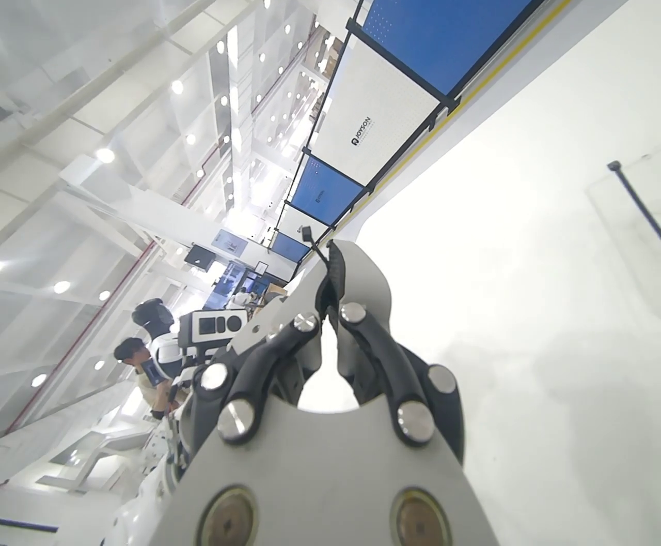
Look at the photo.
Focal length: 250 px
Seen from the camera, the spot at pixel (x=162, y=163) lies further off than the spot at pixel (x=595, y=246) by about 4.51 m.
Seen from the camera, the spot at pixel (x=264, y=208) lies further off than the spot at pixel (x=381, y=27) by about 4.51 m.
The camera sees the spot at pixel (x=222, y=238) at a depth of 4.61 m.
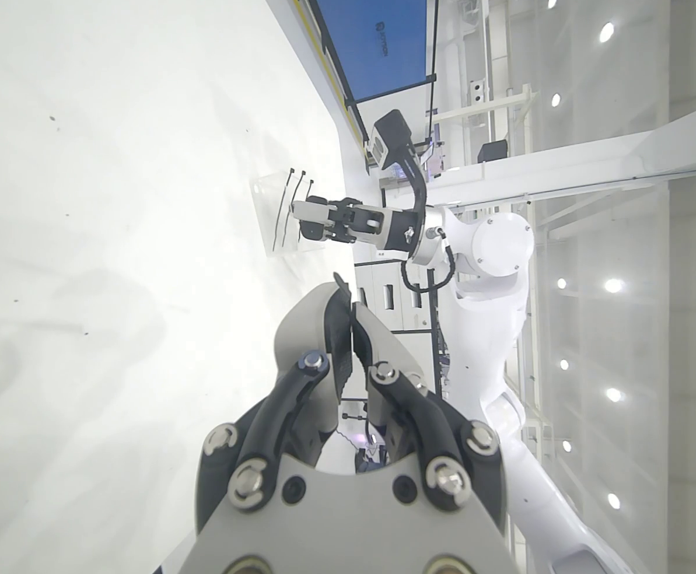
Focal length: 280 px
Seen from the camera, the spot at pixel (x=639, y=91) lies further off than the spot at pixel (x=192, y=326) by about 2.27 m.
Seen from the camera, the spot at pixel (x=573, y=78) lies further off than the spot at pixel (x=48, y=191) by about 3.06 m.
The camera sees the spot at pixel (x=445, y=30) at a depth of 3.66 m.
